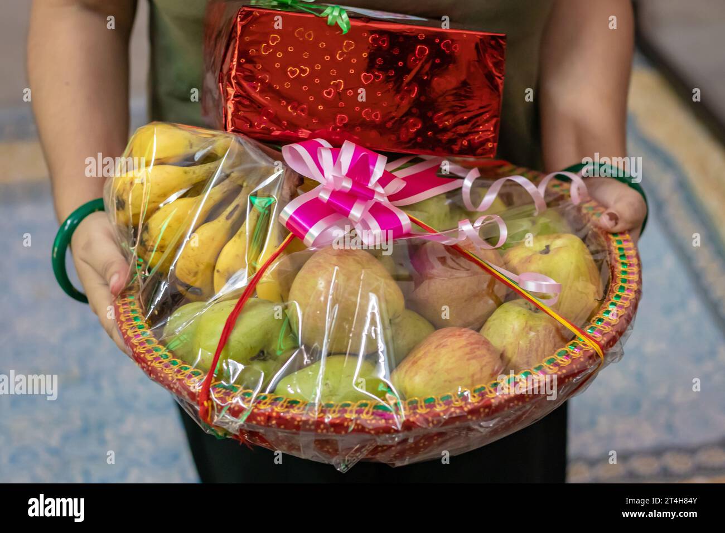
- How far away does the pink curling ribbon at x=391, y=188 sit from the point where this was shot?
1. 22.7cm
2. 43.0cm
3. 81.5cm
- 3. 81.5cm
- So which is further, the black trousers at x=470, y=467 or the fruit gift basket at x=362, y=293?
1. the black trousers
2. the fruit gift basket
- 1. the black trousers
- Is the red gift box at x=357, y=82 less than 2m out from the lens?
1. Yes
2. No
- 1. Yes
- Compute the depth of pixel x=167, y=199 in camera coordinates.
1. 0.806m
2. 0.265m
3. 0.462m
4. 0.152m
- 1. 0.806m
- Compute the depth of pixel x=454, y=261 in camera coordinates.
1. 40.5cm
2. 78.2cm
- 2. 78.2cm
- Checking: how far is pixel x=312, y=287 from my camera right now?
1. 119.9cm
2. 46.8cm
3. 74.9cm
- 3. 74.9cm
